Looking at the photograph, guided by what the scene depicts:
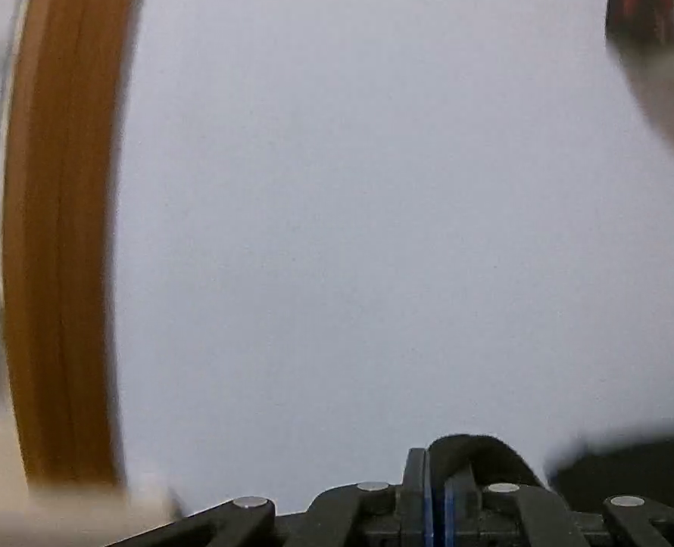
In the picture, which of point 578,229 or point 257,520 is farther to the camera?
point 578,229

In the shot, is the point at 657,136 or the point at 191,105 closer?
the point at 191,105

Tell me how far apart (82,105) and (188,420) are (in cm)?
21.7

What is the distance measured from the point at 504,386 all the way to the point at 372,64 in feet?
0.840

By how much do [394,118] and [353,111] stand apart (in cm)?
2.8

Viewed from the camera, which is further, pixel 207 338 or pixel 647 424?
pixel 647 424

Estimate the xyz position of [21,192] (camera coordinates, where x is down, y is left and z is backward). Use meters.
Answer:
(-0.054, 0.199, -0.310)

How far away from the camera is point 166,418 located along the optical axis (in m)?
0.364

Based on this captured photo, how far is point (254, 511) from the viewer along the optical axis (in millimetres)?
82

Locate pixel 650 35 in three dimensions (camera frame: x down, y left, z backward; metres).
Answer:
(-0.186, -0.223, -0.346)

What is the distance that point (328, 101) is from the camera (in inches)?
13.98

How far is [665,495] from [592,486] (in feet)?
0.197

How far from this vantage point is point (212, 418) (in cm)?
37.1

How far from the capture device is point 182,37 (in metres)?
0.331

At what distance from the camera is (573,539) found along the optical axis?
6.8 cm

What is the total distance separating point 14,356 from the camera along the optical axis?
0.326 m

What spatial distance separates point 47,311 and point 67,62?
0.154 meters

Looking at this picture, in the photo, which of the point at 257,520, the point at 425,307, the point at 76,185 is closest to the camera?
the point at 257,520

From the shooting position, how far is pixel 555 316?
410 mm

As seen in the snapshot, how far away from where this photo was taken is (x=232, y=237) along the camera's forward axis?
357 mm

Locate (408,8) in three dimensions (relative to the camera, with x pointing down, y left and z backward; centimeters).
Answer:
(-18.2, -4.2, -35.2)

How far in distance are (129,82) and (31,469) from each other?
264 millimetres

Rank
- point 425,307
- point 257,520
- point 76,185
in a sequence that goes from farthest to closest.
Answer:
point 425,307 → point 76,185 → point 257,520
